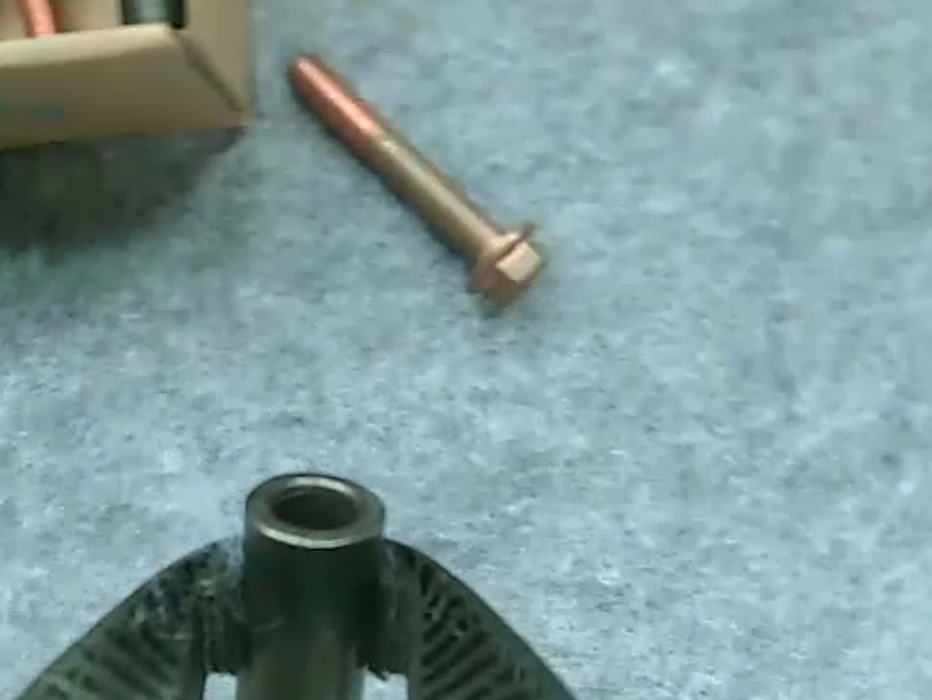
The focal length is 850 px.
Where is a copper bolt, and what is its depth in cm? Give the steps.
Pixel: (413, 175)
Endpoints: (300, 56), (528, 283)
Apparent size = √((528 − 300)² + (283 − 56)²) = 322 px
Real size ≈ 7.4 cm
Distance from the camera = focal length × real size / apparent size = 850 × 7.4 / 322 = 19.5 cm
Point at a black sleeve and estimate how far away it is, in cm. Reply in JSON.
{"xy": [303, 676], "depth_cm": 11.2}
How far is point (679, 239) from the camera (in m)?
0.19
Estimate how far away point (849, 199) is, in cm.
18.4
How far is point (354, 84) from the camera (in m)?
0.20
